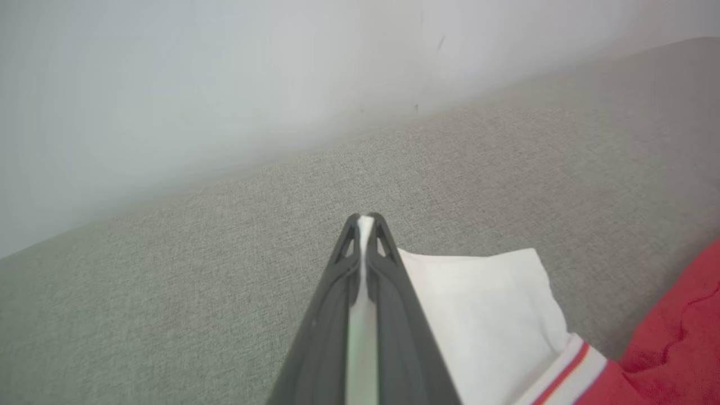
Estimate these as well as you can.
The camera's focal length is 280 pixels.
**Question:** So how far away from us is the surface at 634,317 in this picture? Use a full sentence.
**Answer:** The surface at 634,317 has a depth from the camera of 15.0 cm.

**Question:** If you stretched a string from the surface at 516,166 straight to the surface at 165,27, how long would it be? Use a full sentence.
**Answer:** The distance from the surface at 516,166 to the surface at 165,27 is 36.1 cm.

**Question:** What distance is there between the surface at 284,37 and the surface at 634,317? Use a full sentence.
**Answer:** The distance from the surface at 284,37 to the surface at 634,317 is 39.3 cm.

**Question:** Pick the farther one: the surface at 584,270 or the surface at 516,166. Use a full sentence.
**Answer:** Given the surface at 584,270 and the surface at 516,166, the farther one from the lens is the surface at 516,166.

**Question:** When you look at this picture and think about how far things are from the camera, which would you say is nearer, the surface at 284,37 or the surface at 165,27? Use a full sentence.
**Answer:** From the camera's viewpoint, the closer of the surface at 284,37 and the surface at 165,27 is the surface at 165,27.

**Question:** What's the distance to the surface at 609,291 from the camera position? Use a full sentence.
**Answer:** The surface at 609,291 is at a depth of 15.9 cm.

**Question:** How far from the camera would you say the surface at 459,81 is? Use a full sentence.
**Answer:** Measured from the camera, the surface at 459,81 is 43.4 cm away.

